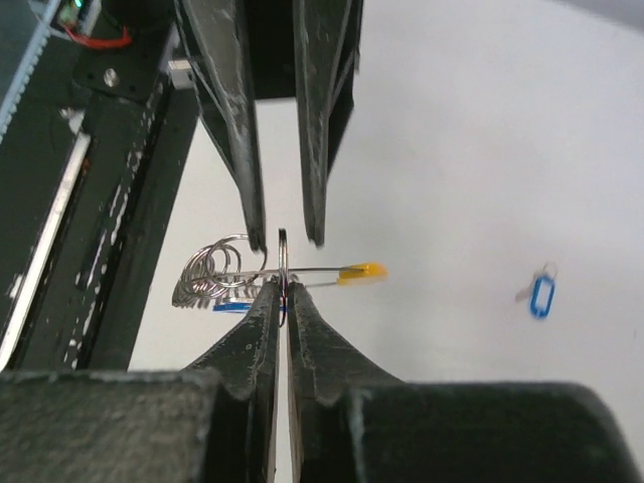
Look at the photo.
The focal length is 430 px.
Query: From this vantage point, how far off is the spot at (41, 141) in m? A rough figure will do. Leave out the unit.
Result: 0.37
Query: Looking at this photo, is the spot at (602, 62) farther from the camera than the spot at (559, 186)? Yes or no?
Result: Yes.
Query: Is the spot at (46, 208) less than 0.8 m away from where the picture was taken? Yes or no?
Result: Yes.
